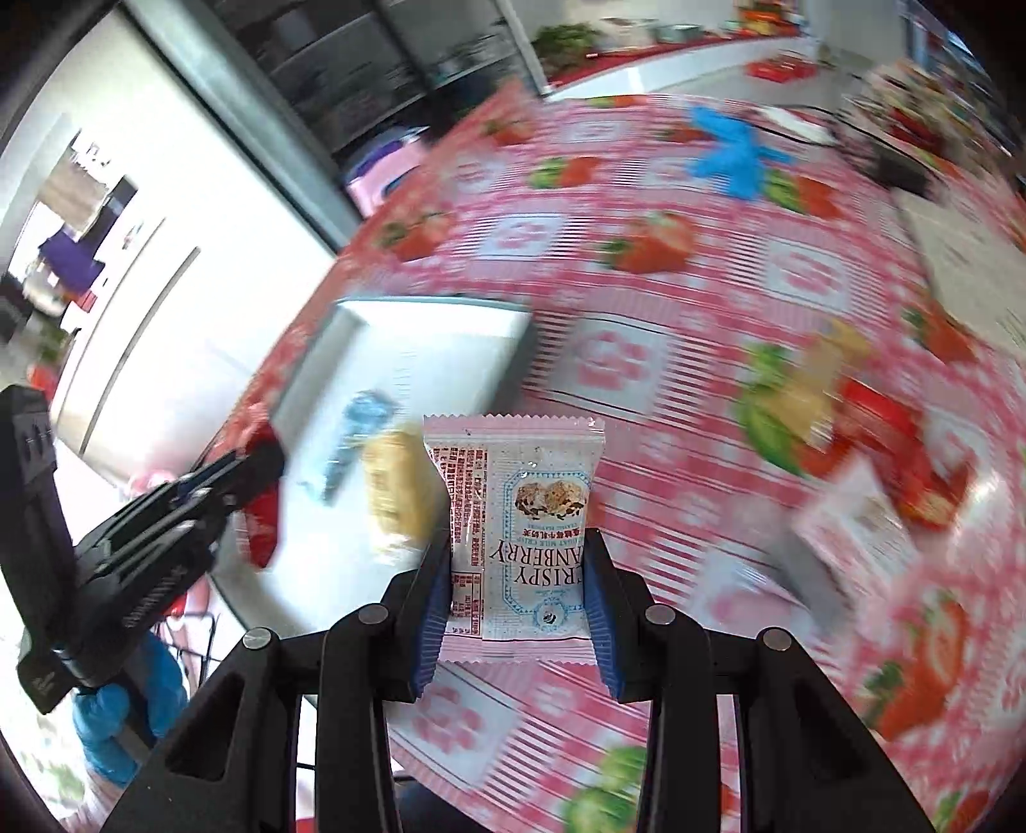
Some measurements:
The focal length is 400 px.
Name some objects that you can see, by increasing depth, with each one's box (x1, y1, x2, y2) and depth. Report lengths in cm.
gold snack packet: [763, 320, 871, 447]; 17.4 cm
gold snack packet: [362, 424, 442, 550]; 23.9 cm
blue glove: [691, 106, 791, 200]; 26.3 cm

